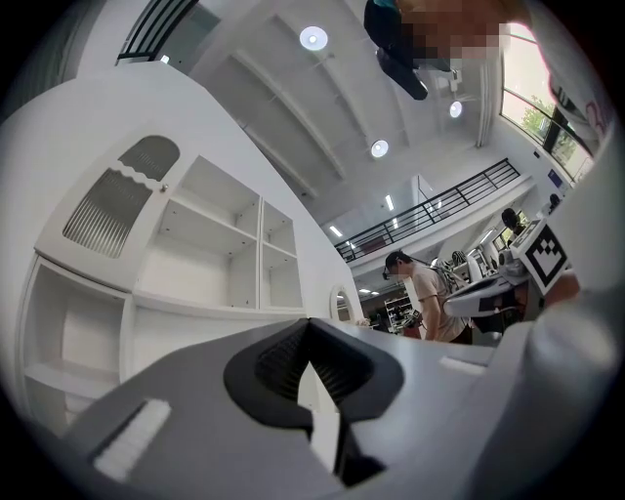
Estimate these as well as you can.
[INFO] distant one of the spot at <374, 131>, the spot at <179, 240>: The spot at <374, 131>.
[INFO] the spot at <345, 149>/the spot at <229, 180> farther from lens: The spot at <345, 149>.
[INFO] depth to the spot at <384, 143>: 3.44 m.
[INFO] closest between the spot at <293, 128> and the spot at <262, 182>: The spot at <262, 182>.
